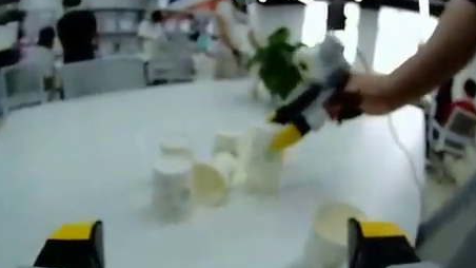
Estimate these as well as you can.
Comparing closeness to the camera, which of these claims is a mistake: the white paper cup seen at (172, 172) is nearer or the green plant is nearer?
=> the green plant is nearer
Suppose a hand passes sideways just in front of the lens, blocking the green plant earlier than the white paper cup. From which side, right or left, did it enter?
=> right
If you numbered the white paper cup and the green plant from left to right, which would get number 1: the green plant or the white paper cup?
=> the white paper cup
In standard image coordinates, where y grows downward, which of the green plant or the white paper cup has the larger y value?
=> the white paper cup
